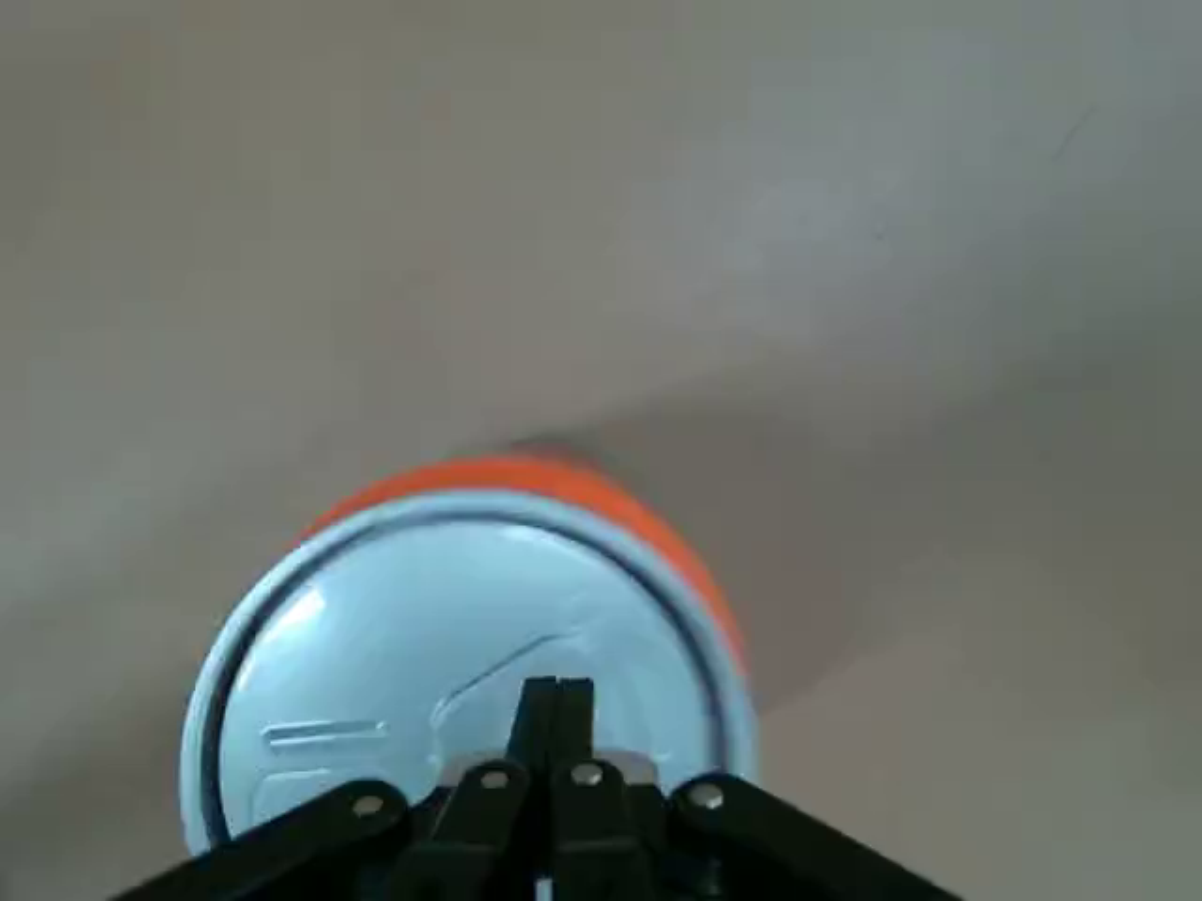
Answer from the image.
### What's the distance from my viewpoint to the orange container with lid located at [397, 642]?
The orange container with lid located at [397, 642] sits about 20.6cm away.

